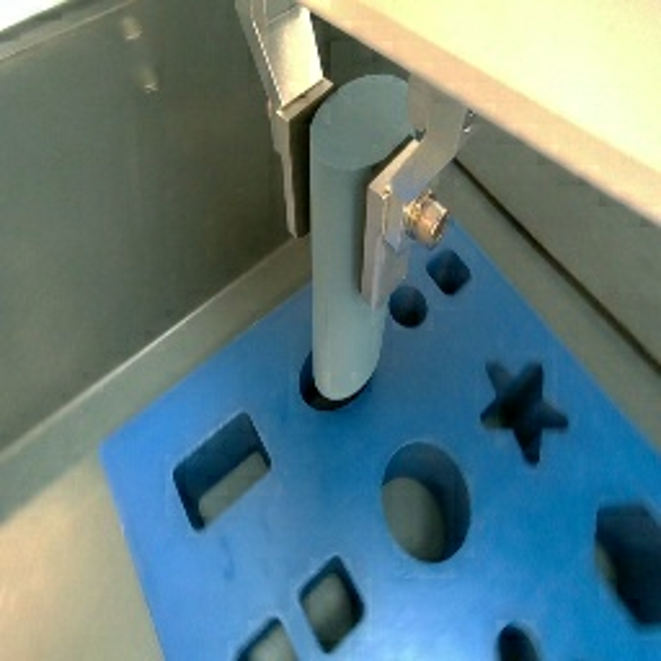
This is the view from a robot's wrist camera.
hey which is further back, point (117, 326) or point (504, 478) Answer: Point (117, 326)
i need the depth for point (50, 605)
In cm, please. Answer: Approx. 21.7 centimeters
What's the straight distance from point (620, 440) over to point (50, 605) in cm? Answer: Approx. 30.8 centimeters
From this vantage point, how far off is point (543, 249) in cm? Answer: Approx. 31.4 centimeters
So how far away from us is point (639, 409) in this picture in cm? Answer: Approx. 26.3 centimeters
